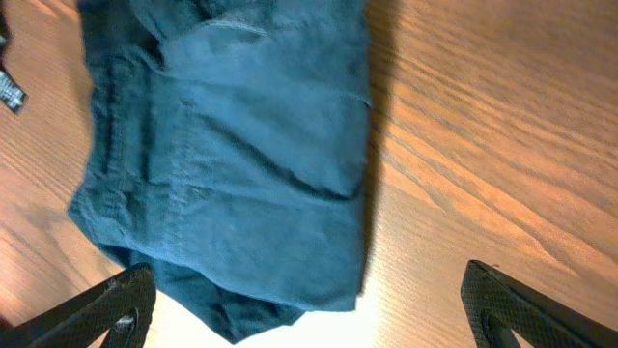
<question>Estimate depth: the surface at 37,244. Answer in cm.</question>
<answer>Approximately 36 centimetres.</answer>
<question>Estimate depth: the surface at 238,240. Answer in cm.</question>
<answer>Approximately 23 centimetres.</answer>
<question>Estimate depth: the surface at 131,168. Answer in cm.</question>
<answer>Approximately 26 centimetres.</answer>
